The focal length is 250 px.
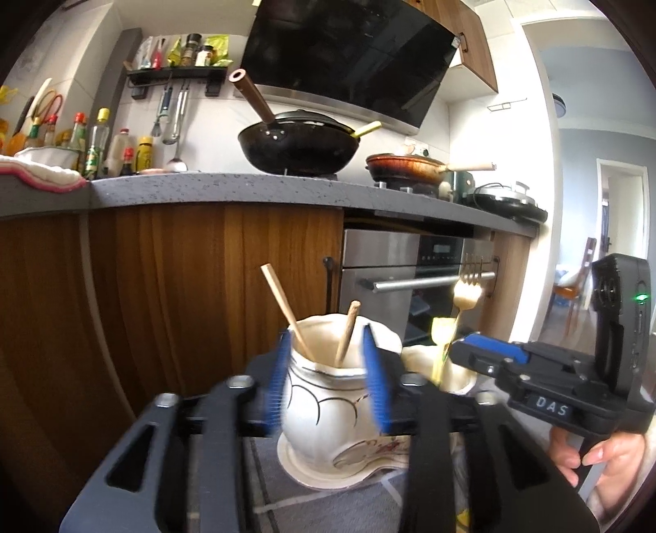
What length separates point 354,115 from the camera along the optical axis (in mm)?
969

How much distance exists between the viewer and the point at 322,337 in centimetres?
19.7

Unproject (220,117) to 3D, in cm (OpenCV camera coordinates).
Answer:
(-41.0, -58.5, 76.9)

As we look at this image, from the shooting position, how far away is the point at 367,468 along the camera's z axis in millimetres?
176

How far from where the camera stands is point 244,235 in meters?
0.392

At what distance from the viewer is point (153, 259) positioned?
0.332 meters

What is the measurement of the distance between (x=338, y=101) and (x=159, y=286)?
960mm

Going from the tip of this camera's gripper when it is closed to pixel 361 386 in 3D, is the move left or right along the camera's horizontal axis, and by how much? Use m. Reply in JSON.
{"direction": "right", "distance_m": 0.020}

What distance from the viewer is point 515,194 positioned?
73.7 centimetres

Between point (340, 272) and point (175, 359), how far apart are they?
0.360 meters

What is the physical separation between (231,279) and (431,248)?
18.16 inches

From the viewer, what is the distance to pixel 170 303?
1.180 ft

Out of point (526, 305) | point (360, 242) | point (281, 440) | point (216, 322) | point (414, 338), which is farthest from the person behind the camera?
point (526, 305)

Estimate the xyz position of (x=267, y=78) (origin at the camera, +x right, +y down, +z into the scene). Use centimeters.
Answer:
(-22.9, -72.0, 72.7)

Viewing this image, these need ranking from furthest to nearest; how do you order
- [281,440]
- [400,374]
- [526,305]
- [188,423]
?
[526,305] > [281,440] > [400,374] > [188,423]

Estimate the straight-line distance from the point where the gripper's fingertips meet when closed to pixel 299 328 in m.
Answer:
0.055

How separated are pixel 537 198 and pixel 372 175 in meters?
0.799

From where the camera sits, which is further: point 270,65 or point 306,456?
point 270,65

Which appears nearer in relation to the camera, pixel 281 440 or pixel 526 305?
pixel 281 440

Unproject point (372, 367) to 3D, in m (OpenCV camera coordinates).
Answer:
(0.018, 0.040, 0.099)

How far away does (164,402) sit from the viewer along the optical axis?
0.064m

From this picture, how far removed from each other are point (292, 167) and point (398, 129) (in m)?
0.758

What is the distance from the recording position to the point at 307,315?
0.477 m

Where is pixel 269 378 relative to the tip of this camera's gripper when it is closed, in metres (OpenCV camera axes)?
(-0.022, 0.007, -0.041)

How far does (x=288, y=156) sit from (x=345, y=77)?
1.876ft

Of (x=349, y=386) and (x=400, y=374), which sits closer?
(x=400, y=374)

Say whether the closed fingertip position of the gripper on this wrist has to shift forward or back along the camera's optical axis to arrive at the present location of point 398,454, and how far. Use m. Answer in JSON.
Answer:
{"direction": "forward", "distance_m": 0.047}
